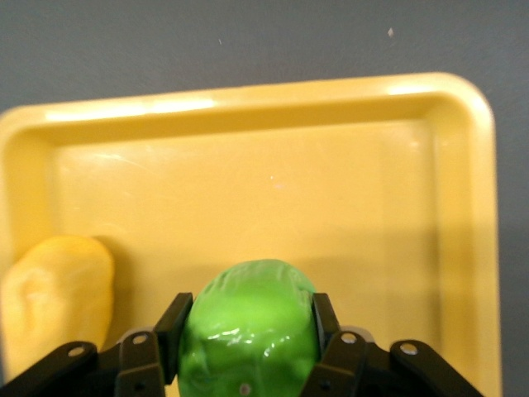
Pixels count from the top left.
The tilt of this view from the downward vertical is 4°.
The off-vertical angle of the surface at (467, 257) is 19°.
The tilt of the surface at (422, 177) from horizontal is 1°.
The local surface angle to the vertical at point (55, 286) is 53°.
